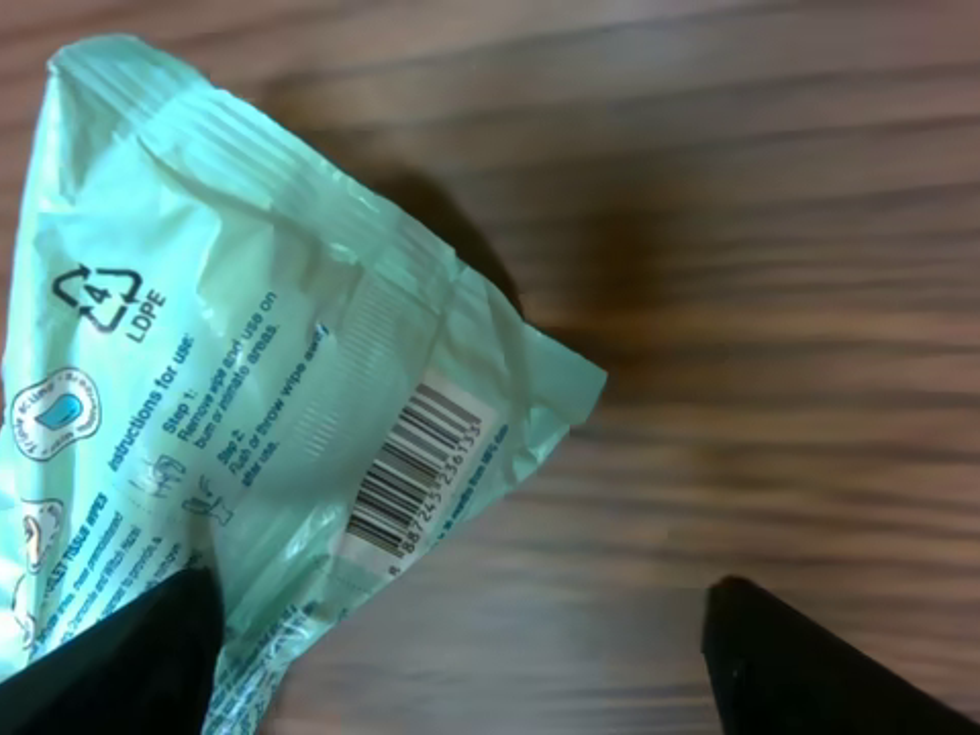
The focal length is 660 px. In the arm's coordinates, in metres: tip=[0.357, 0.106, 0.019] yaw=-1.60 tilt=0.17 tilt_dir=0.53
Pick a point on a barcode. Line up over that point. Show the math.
Barcode: at (417, 474)
Going straight down, the gripper lands at: (480, 509)
Error right in the picture ≈ -0.007 m
Error up in the picture ≈ 0.020 m
Picture right, in the arm's axes = (cos(yaw), sin(yaw)) = (cos(-1.60), sin(-1.60)) = (-0.029, -1.000)
Picture up, in the arm's axes = (-sin(yaw), cos(yaw)) = (1.000, -0.029)
Move = error right × picture right + error up × picture up = -0.007 × (-0.029, -1.000) + 0.020 × (1.000, -0.029) = (0.020, 0.006) m
Goal = tip + move = (0.357, 0.106) + (0.020, 0.006) = (0.377, 0.112) m
Length of the move = √(0.020² + 0.006²) = 0.021 m
Lined up already (within 0.02 m)? 0.021 ≥ 0.02, so no
